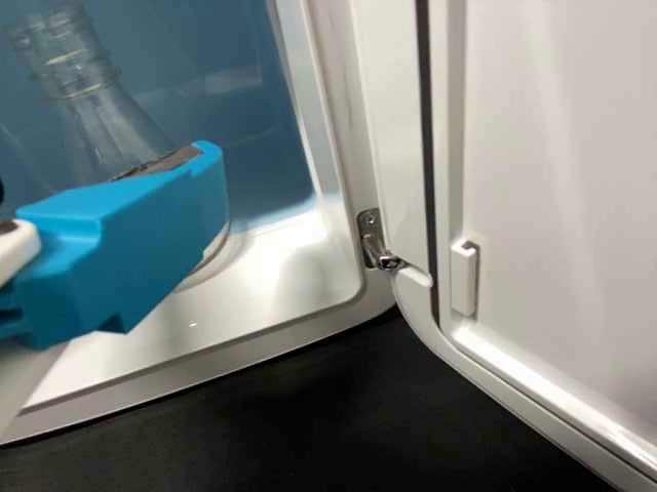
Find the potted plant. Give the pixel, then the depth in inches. I can't tell, because I don't see any potted plant.
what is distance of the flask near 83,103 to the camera 12.9 inches
